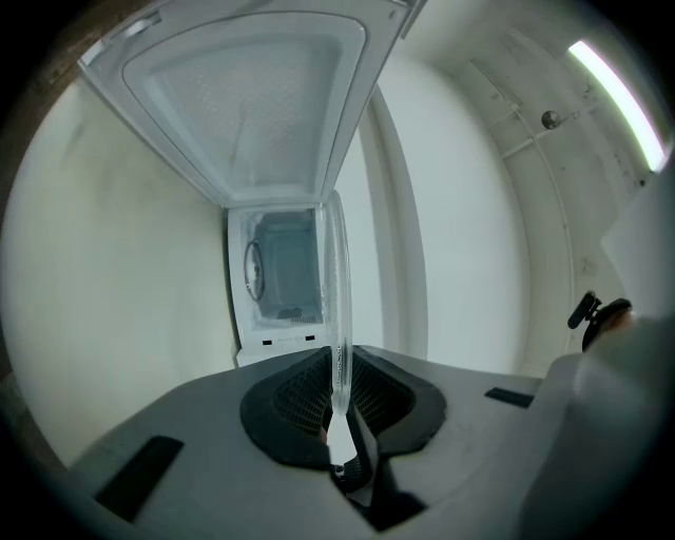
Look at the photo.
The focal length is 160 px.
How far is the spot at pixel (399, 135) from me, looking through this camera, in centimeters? about 73.3 cm
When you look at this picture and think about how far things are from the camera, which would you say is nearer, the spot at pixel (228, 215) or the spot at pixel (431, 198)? the spot at pixel (228, 215)
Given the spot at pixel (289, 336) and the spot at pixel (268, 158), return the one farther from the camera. the spot at pixel (289, 336)
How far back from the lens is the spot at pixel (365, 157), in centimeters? about 85.3 cm
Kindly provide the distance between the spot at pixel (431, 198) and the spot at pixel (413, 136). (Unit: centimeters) about 45.1 cm
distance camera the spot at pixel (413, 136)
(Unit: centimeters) about 76.4 cm
